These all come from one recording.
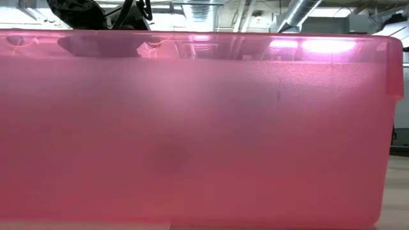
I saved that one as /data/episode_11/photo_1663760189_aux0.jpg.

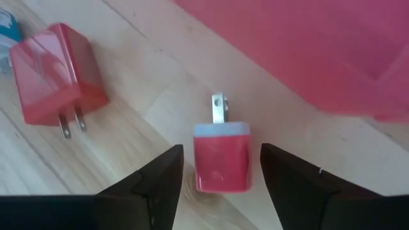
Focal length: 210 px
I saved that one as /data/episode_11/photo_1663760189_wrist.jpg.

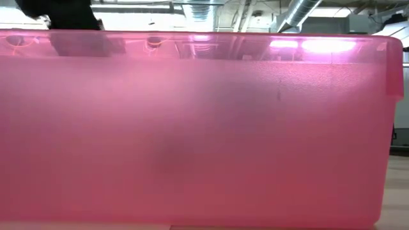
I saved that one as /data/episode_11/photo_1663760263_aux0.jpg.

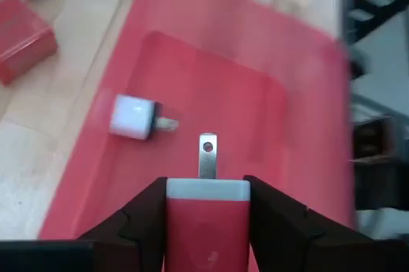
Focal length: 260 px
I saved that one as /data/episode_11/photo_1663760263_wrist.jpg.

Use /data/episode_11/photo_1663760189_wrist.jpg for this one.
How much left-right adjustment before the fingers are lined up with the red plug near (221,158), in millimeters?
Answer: Probably 3 mm left.
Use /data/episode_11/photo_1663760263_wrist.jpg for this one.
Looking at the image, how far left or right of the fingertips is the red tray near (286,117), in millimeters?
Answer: Roughly 98 mm right for the red tray near (286,117).
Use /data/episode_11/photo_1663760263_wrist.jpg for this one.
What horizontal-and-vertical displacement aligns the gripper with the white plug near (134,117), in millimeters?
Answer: Shift 48 mm left and 8 mm up.
